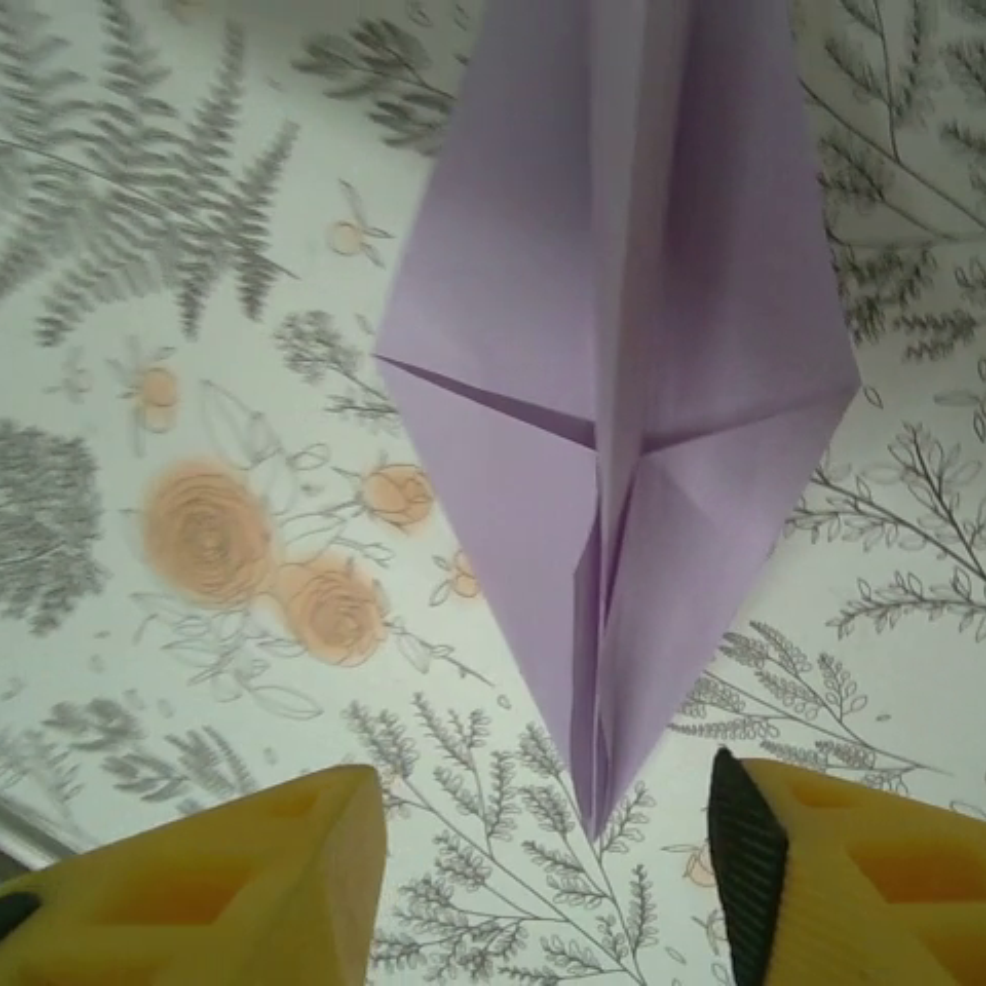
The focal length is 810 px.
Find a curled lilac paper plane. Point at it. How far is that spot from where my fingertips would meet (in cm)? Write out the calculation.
Where the fingertips would meet: pixel (554, 797), depth ≈ 9.3 cm
Curled lilac paper plane: pixel (623, 374), depth ≈ 17.5 cm
Forward = object depth − fingertip depth = 17.5 − 9.3 = 8.2 cm
Right of the fingertips ≈ 1.6 cm
Down from the fingertips ≈ -6.1 cm
Total distance = √(forward² + right² + down²) = √(8.2² + 1.6² + (-6.1)²) = 10.3 cm
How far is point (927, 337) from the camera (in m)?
0.18
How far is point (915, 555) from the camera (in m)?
0.19
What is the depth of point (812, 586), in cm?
19.3
